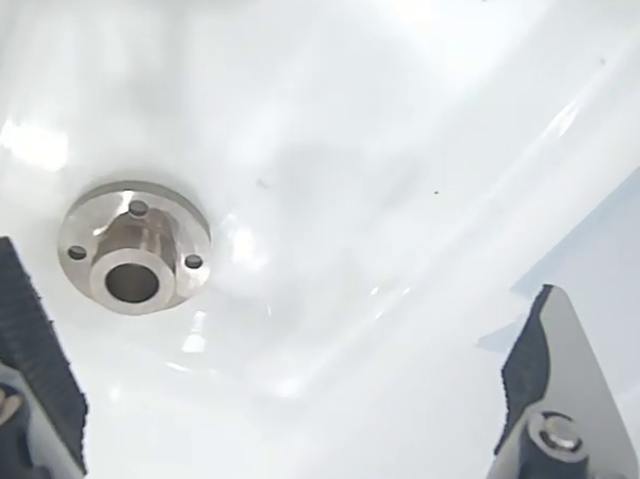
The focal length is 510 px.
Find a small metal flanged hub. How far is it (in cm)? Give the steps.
Pixel: (132, 246)
Edge pixels: (58, 248), (210, 248)
Span in the image = 210 − 58 = 152 px
Physical span ≈ 5.5 cm
Depth = focal length × physical span ÷ span in the image = 510 × 5.5 ÷ 152 = 18.5 cm
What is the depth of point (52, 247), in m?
0.193
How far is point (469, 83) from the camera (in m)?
0.175
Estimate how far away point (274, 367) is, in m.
0.249
